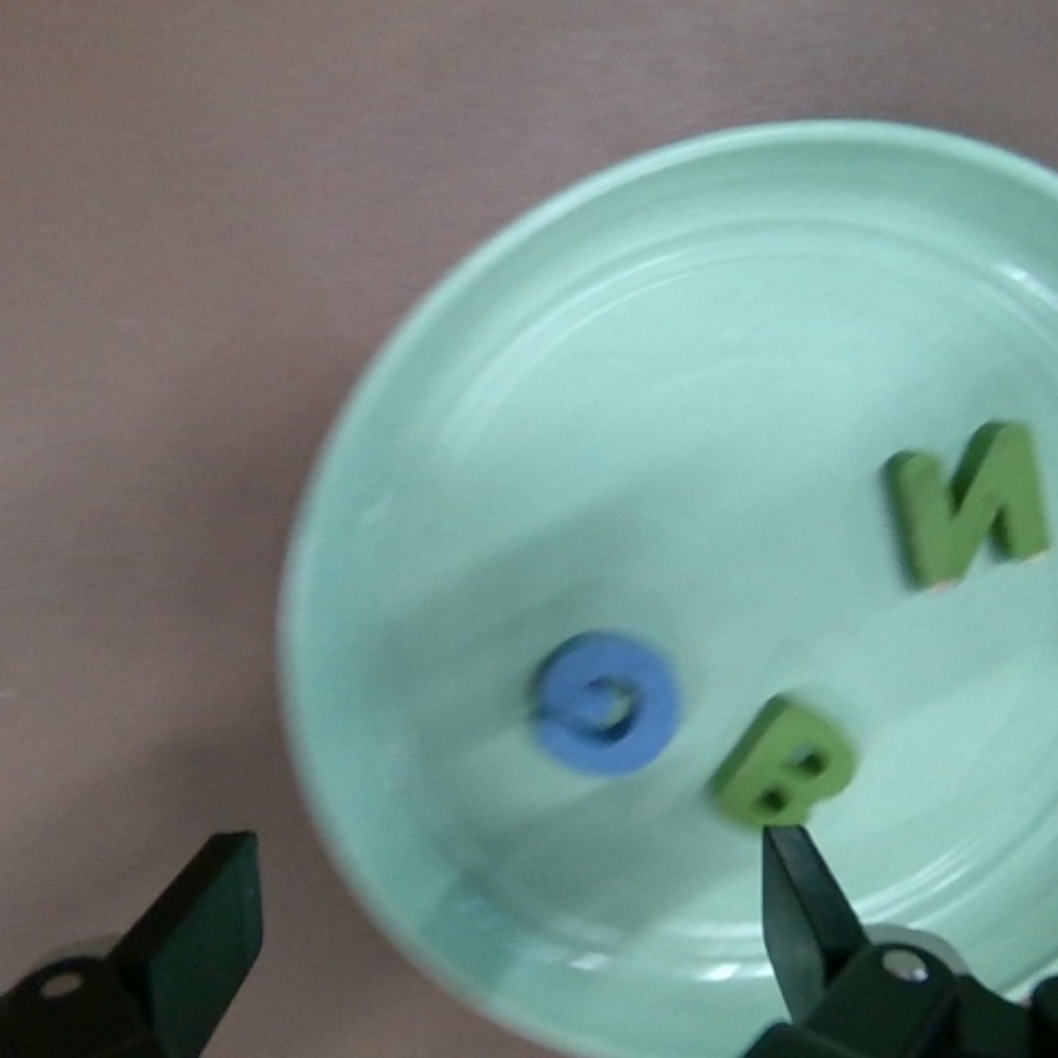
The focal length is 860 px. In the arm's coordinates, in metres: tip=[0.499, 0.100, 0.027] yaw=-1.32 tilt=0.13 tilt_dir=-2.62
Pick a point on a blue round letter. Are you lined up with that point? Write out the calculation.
Blue round letter: at (607, 706)
Where the gripper would land: (513, 770)
Error right in the picture: about 0.021 m
Error up in the picture: about 0.015 m
Picture right, in the arm's axes = (cos(yaw), sin(yaw)) = (cos(-1.32), sin(-1.32)) = (0.248, -0.969)
Picture up, in the arm's axes = (-sin(yaw), cos(yaw)) = (0.969, 0.248)
Move = error right * picture right + error up * picture up = 0.021 * (0.248, -0.969) + 0.015 * (0.969, 0.248) = (0.020, -0.017) m
Target = tip + move = (0.499, 0.100) + (0.020, -0.017) = (0.519, 0.083) m
Distance to move = sqrt(0.020^2 + (-0.017)^2) = 0.026 m
Lined up (within 0.02 m)? 0.026 >= 0.02, so no
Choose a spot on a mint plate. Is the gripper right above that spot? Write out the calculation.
Mint plate: at (781, 574)
Where the gripper would land: (513, 770)
Error right in the picture: about 0.060 m
Error up in the picture: about 0.044 m
Picture right, in the arm's axes = (cos(yaw), sin(yaw)) = (cos(-1.32), sin(-1.32)) = (0.248, -0.969)
Picture up, in the arm's axes = (-sin(yaw), cos(yaw)) = (0.969, 0.248)
Move = error right * picture right + error up * picture up = 0.060 * (0.248, -0.969) + 0.044 * (0.969, 0.248) = (0.058, -0.047) m
Target = tip + move = (0.499, 0.100) + (0.058, -0.047) = (0.557, 0.053) m
Distance to move = sqrt(0.058^2 + (-0.047)^2) = 0.075 m
Lined up (within 0.02 m)? 0.075 >= 0.02, so no
